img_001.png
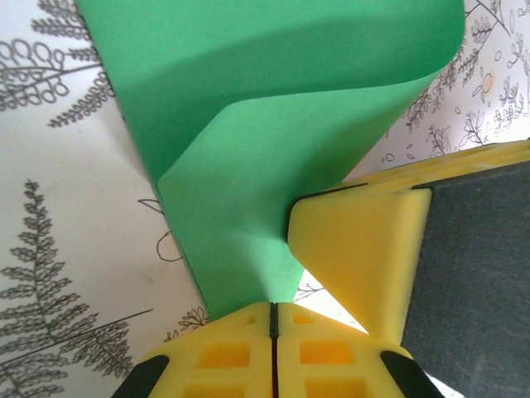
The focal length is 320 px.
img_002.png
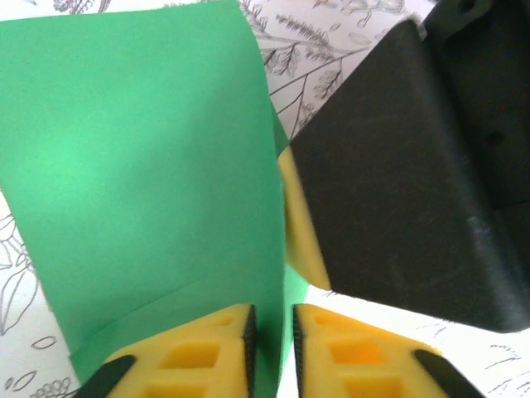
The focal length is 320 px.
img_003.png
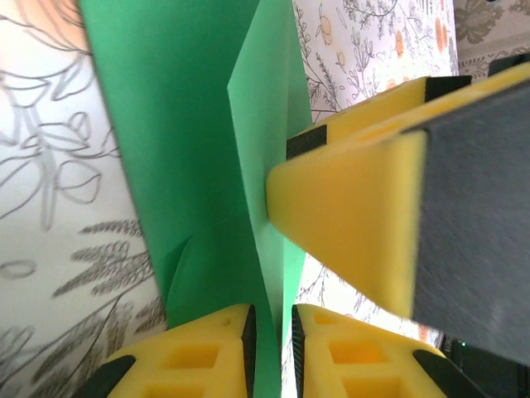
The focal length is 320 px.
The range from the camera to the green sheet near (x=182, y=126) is 9.0 cm.
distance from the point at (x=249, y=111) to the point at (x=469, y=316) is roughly 6.2 cm
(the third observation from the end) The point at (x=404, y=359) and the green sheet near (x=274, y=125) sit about 5.4 cm from each other.
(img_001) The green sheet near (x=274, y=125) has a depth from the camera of 7.2 cm.
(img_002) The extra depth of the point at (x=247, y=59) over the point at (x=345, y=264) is 5.5 cm.
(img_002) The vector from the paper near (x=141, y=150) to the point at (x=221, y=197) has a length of 3.1 cm.
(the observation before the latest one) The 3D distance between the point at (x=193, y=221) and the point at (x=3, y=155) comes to 5.9 cm.
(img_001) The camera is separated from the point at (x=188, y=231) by 7.5 cm.
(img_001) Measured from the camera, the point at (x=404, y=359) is 6.0 cm away.
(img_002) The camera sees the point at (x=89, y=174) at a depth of 10.2 cm.
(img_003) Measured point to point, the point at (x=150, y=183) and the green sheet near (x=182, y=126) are 1.9 cm apart.
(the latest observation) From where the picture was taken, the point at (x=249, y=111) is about 7.7 cm away.
